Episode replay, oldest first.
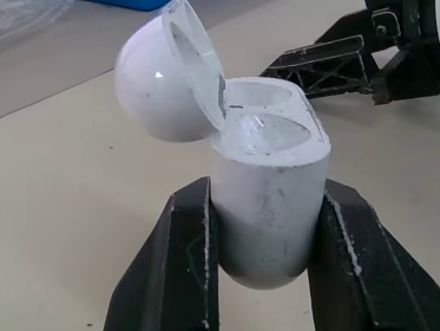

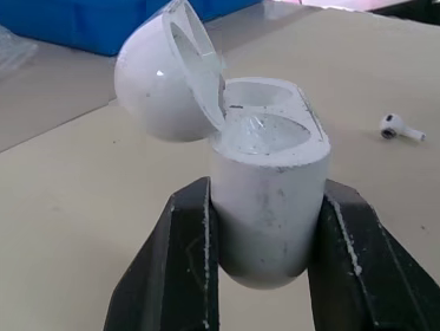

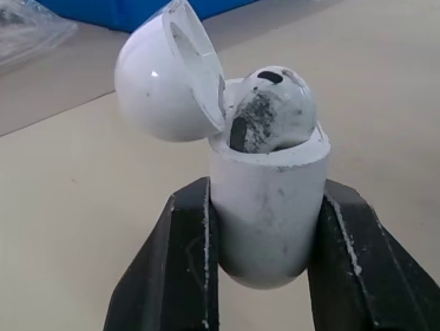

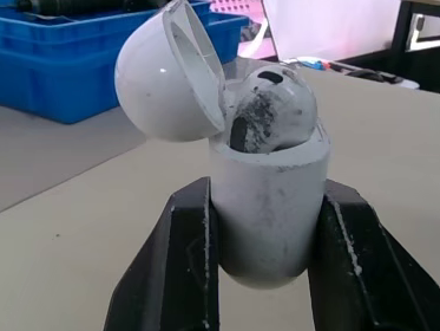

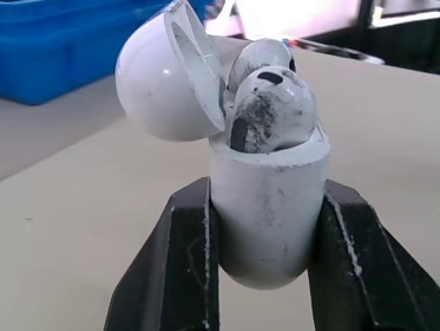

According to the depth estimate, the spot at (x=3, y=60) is 15 inches from the camera.
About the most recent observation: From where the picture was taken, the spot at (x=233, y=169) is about 3 inches away.
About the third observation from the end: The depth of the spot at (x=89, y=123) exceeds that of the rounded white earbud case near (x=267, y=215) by 8 inches.
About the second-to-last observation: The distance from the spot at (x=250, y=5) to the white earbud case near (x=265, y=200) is 47 inches.
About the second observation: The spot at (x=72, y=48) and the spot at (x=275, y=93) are 16 inches apart.
